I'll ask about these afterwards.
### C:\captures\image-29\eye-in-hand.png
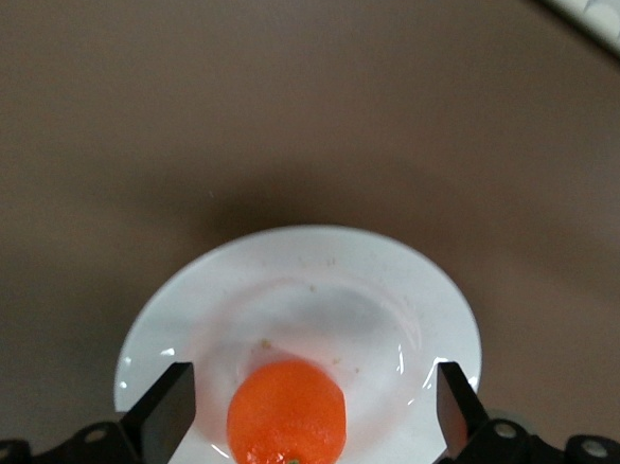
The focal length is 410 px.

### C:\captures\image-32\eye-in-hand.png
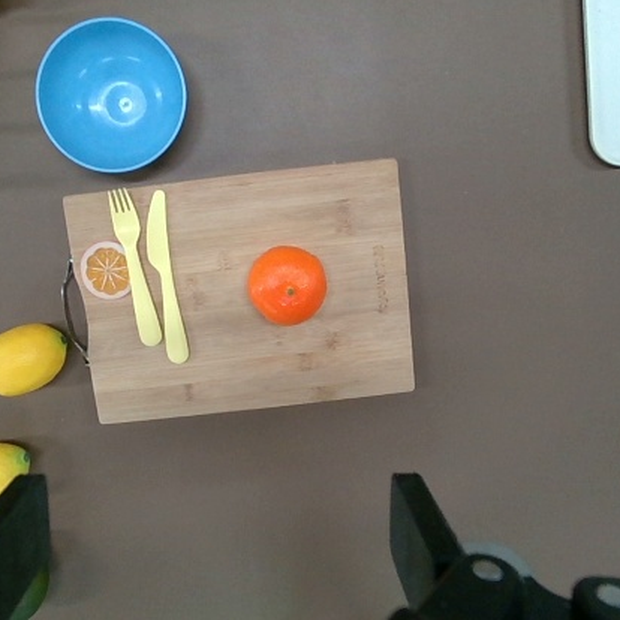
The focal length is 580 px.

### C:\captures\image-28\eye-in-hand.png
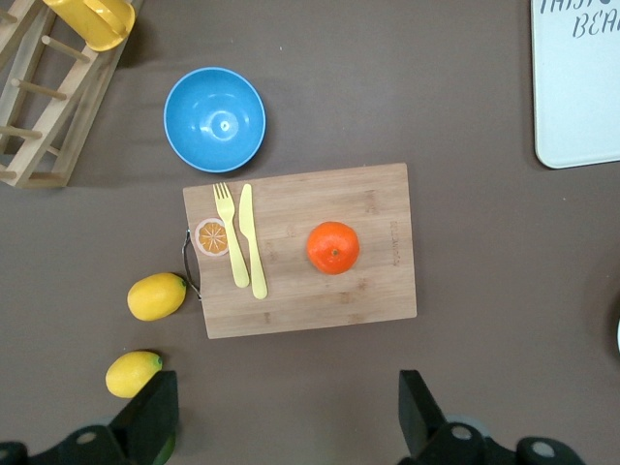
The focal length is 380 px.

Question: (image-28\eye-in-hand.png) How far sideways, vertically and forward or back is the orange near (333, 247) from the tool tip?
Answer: 0.037 m right / 0.017 m up / 0.347 m forward.

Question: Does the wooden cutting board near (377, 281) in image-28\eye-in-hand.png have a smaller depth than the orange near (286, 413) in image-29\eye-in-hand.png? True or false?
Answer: False.

